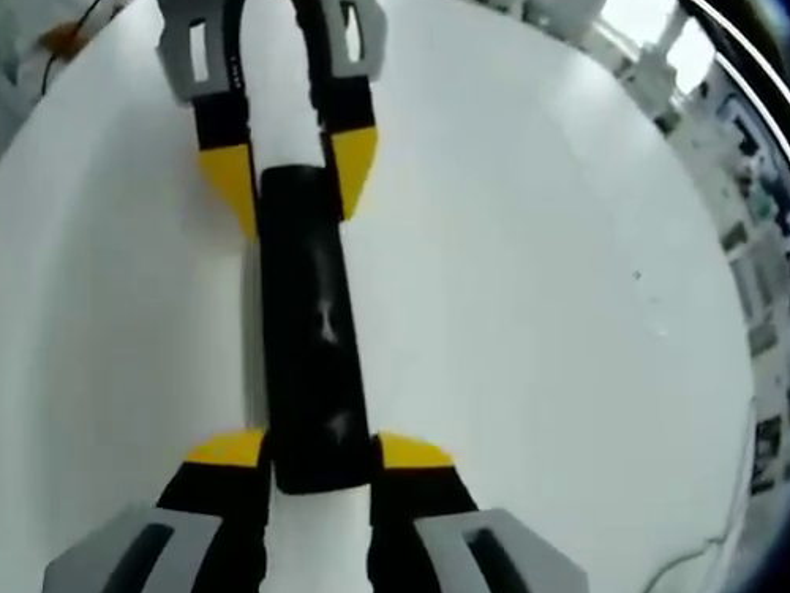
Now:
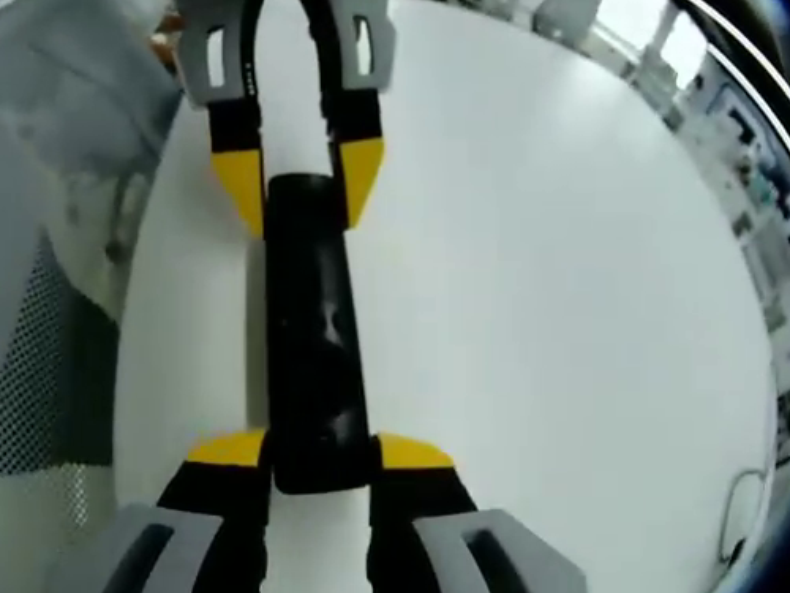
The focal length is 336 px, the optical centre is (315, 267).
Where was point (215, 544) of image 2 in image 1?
on the gripper
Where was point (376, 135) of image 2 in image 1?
moved
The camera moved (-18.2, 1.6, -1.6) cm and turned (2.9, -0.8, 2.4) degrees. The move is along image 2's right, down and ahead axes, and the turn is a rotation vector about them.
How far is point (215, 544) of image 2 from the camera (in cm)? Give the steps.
Same point in image 1: it moves with the camera, so can't triangulate
Depth by eye ~ 4.5 cm
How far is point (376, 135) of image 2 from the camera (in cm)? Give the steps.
Same point in image 1: it moved, so can't triangulate
Depth by eye ~ 14.0 cm
